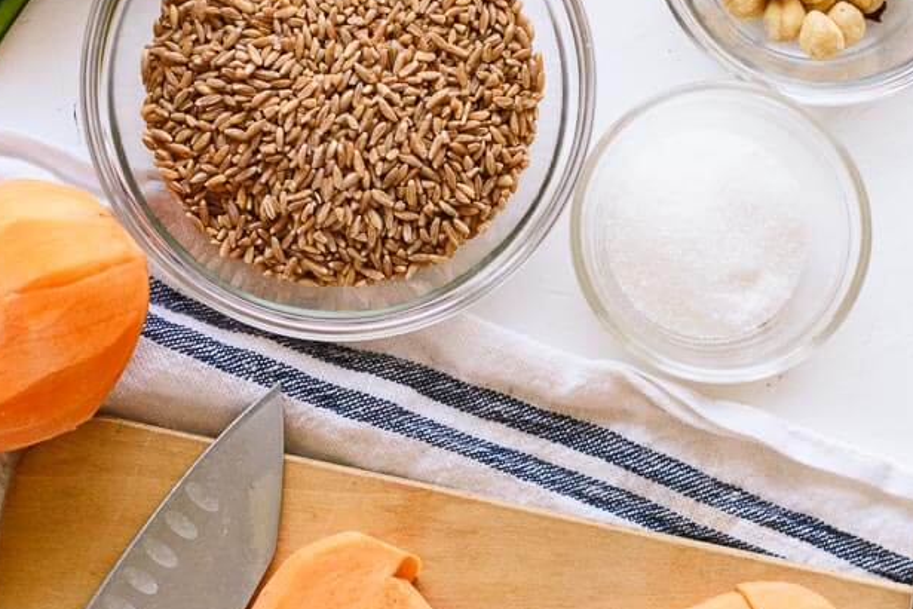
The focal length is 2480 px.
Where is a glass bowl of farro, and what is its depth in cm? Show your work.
Position in the image: (337, 86)
Edges: (95, 0), (581, 162)
Size in pixels = sqrt((581 - 95)^2 + (162 - 0)^2) = 512 px
True size: about 15.7 cm
Distance = focal length * true size / size in pixels = 2480 * 15.7 / 512 = 76.0 cm
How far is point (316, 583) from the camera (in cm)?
74.9
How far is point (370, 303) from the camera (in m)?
0.781
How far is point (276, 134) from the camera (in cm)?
75.0
